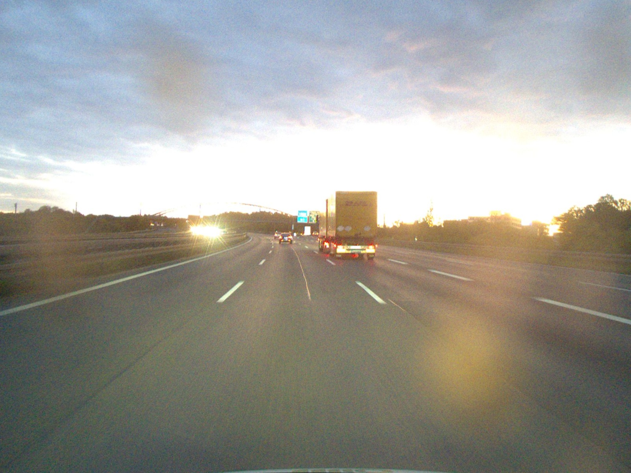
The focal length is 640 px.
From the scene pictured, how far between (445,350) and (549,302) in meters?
6.64

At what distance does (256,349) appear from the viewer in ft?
27.7

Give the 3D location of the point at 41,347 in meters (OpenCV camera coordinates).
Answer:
(-3.72, 1.43, 8.61)

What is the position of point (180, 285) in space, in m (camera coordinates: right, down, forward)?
(-4.00, 1.39, 18.73)

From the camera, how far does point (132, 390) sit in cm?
623

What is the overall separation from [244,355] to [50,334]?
3.55 m

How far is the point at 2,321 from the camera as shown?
36.4 ft

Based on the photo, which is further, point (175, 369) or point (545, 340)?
point (545, 340)

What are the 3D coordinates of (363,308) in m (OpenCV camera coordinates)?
(0.99, 1.42, 13.12)

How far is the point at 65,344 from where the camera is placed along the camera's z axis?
29.2 ft

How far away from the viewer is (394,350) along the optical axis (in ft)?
27.7

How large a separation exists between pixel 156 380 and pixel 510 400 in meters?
3.54

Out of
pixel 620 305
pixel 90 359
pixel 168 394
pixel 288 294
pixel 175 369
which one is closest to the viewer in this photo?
pixel 168 394

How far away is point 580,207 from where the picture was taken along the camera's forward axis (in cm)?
4563

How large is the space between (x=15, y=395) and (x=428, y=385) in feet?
13.2

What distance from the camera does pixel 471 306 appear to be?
13315mm

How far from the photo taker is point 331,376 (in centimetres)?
688

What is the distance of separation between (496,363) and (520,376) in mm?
702

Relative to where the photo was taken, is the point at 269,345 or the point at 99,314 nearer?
the point at 269,345

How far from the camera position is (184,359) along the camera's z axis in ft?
25.4

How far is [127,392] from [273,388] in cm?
141

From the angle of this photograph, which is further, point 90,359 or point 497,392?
point 90,359

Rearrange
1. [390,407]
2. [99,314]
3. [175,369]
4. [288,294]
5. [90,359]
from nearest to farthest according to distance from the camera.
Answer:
[390,407], [175,369], [90,359], [99,314], [288,294]
